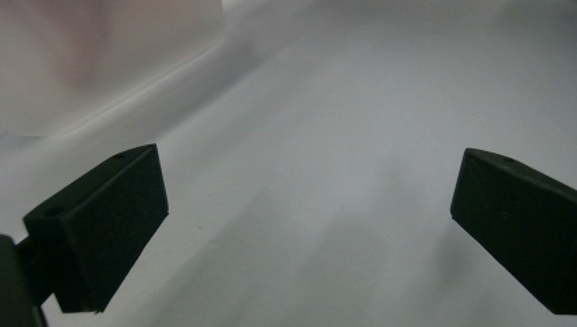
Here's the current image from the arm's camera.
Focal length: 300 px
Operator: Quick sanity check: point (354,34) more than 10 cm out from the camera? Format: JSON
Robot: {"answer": true}
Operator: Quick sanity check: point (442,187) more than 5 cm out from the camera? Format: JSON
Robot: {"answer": true}
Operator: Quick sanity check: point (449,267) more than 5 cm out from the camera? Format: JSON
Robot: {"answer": true}
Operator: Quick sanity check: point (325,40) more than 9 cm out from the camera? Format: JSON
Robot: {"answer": true}
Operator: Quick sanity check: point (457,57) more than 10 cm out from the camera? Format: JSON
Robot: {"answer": true}
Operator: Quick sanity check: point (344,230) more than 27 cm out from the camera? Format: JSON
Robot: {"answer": false}
